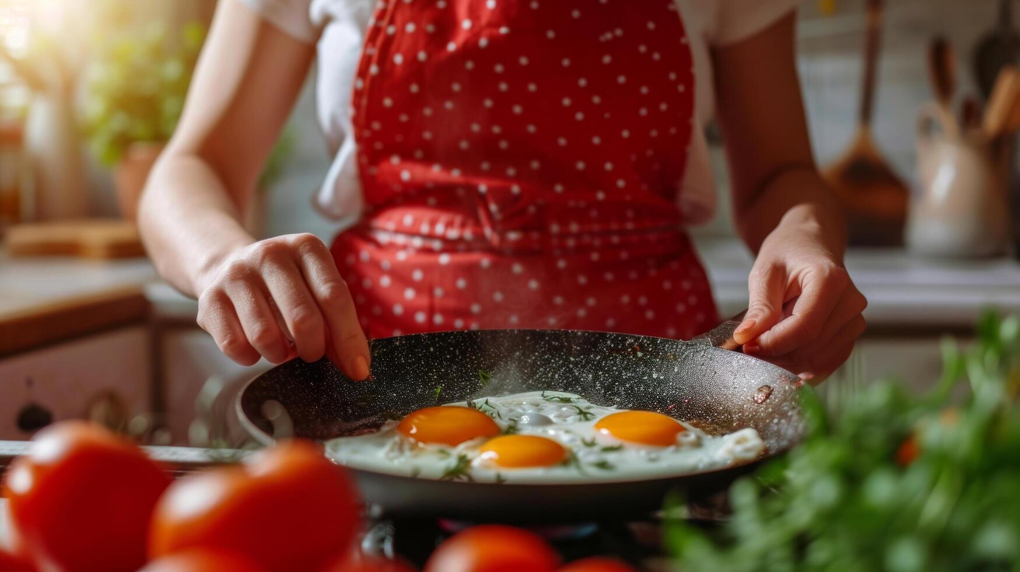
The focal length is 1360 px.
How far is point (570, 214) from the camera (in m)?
1.041
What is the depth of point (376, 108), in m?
1.035
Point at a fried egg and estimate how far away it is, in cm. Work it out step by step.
Location: (543, 443)
Edge pixels: (329, 443), (763, 443)
Size in pixels = 763 - 329 = 434 px
Real size: about 23.3 cm
Depth = focal length * real size / size in pixels = 1360 * 23.3 / 434 = 73.0 cm
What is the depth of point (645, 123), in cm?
105.1
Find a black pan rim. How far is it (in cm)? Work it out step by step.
Location: (581, 483)
Edge pixels: (238, 418), (801, 434)
Size in pixels = sqrt((801 - 238)^2 + (434 - 418)^2) = 563 px
Real size: about 25.9 cm
Depth = focal length * real size / size in pixels = 1360 * 25.9 / 563 = 62.6 cm
